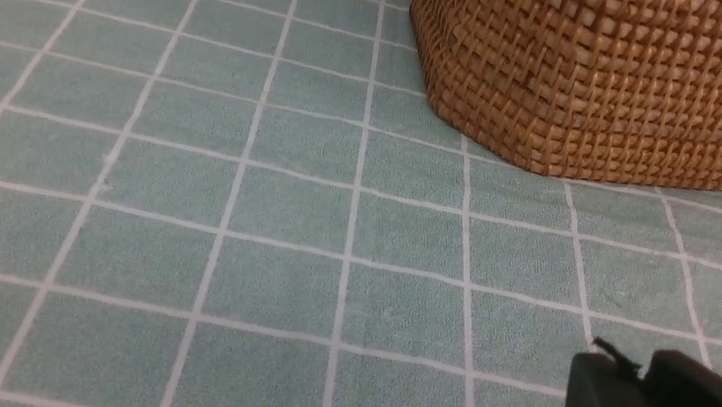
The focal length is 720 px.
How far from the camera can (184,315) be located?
0.235 metres

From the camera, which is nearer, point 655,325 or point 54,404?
point 54,404

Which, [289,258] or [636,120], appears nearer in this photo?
[289,258]

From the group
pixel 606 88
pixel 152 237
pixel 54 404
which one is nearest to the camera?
pixel 54 404

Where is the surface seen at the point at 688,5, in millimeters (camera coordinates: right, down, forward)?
(124, -75, 278)

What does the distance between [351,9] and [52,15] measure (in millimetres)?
155

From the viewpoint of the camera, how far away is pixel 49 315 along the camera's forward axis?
8.80 inches

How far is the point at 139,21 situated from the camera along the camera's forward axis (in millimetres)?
350

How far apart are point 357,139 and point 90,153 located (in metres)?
0.113

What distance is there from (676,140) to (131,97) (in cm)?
24.0

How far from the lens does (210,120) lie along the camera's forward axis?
309 mm

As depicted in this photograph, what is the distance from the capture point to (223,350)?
8.96 inches

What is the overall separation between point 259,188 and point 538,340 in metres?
0.121

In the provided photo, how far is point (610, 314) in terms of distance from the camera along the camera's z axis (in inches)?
11.01

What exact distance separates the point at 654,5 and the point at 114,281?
22.1 centimetres

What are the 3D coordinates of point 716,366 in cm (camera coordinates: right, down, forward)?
(13.4, 6.1, 27.2)

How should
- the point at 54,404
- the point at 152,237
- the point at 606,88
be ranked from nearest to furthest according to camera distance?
the point at 54,404
the point at 152,237
the point at 606,88

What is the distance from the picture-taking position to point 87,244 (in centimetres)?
24.7

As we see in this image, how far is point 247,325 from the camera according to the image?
0.778ft

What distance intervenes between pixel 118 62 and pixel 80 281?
0.414 feet

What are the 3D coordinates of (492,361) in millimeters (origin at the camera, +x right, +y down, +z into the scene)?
(46, 55, 249)

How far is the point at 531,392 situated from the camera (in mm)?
244

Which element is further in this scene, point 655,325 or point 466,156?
point 466,156
